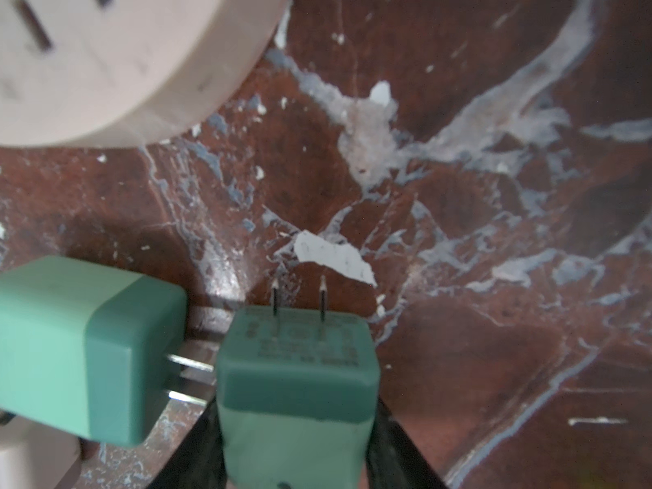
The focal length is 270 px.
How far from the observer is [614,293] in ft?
0.30

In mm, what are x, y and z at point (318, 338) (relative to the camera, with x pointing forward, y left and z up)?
(74, 3, -23)

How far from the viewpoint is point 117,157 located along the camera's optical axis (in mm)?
73

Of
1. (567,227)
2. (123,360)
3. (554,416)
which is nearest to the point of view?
(123,360)

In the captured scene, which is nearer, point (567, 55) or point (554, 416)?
point (567, 55)

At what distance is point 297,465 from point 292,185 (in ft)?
0.23

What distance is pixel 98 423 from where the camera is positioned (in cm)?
6.8

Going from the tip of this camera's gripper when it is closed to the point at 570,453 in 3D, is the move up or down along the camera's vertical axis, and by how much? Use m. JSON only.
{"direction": "down", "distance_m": 0.019}

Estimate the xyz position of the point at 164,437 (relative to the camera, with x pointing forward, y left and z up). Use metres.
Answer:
(0.106, 0.067, -0.075)

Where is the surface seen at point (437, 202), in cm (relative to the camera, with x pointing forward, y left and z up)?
(8.0, -3.0, 1.1)

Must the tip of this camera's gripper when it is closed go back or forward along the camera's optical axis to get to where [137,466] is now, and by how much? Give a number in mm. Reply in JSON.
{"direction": "forward", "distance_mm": 18}

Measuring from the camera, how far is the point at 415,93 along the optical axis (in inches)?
2.82

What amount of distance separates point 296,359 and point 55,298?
63mm

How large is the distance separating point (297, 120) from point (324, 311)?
0.169 ft

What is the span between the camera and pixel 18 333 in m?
0.06

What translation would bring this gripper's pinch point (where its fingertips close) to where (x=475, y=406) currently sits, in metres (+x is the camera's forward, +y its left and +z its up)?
(0.010, -0.064, -0.002)

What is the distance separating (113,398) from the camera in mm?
66

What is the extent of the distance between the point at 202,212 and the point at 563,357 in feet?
0.40

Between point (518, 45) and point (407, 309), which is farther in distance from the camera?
point (407, 309)

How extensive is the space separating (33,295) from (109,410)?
1.36 inches

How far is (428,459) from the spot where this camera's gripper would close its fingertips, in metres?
0.06

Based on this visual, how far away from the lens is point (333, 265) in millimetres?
85

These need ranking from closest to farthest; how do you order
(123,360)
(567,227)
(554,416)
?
(123,360) → (567,227) → (554,416)

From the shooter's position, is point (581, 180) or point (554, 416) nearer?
point (581, 180)

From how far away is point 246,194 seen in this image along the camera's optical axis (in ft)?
0.25

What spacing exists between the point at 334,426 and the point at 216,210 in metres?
0.06

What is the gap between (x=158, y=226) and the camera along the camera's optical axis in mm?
79
